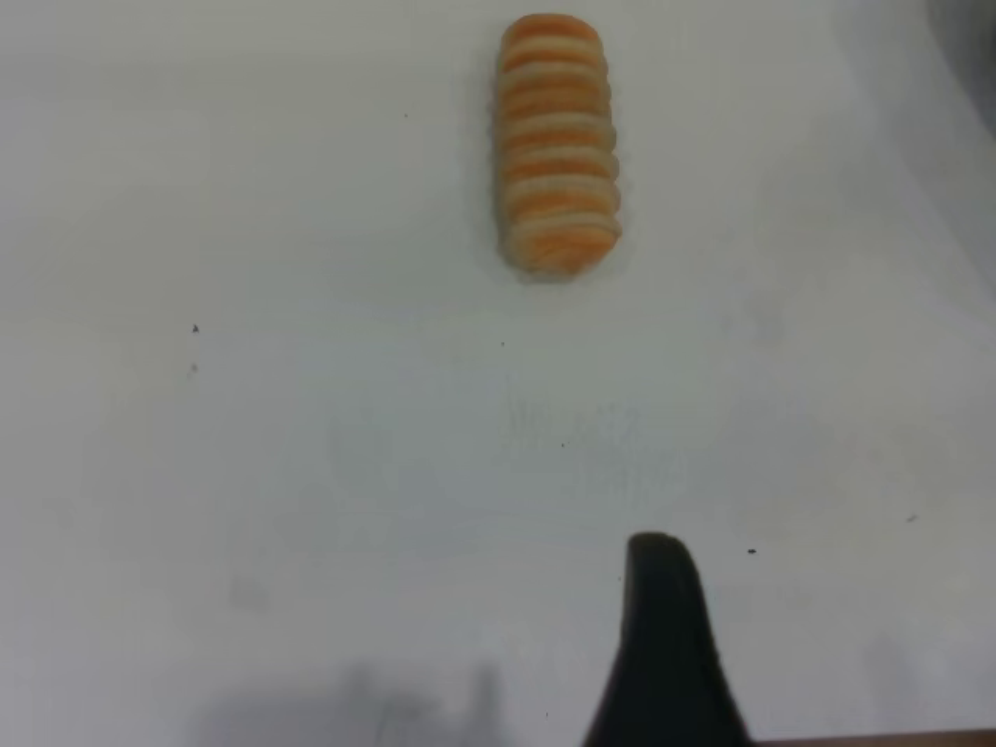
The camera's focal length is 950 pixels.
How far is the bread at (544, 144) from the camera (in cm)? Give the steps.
Physical span ≈ 6.1 cm
Opposite edges: (497, 147), (613, 141)
Span in the image = √((613 − 497)² + (147 − 141)²) = 116 px
Depth = focal length × physical span ÷ span in the image = 950 × 6.1 ÷ 116 = 50.0 cm
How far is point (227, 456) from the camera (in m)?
0.462
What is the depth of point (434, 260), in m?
0.505
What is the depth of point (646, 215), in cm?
52.7
